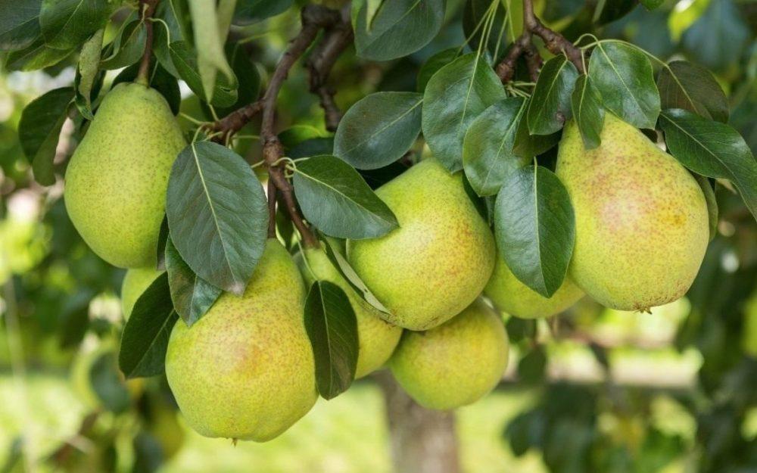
Say the depth of the ripe pear at (x=247, y=356).
1: 620 millimeters
2: 936 millimeters
-> 1
Say the depth of the spot at (x=452, y=272).
1: 338 millimeters
2: 634 millimeters
-> 2
Say the depth of the dark green leaf at (x=217, y=214).
1: 304 millimeters
2: 619 millimeters
3: 149 millimeters
-> 2
Say the depth of the spot at (x=405, y=287).
1: 634 millimeters
2: 1379 millimeters
-> 1
Say the depth of the spot at (x=406, y=107).
1: 1436 millimeters
2: 672 millimeters
3: 982 millimeters
-> 2
